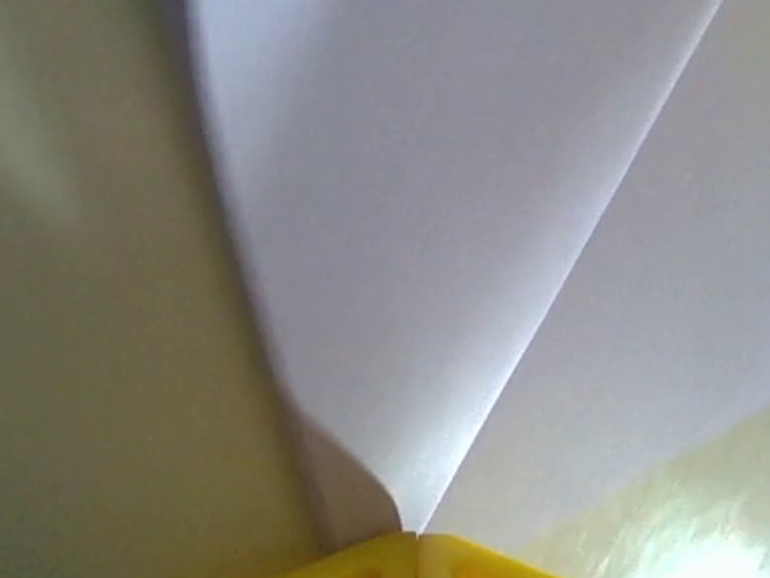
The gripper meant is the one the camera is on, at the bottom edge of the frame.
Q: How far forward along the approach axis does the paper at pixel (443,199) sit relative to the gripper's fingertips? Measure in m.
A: 0.008
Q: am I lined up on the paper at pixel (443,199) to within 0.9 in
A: No
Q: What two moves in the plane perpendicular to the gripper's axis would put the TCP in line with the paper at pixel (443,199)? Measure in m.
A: right: 0.003 and up: 0.044
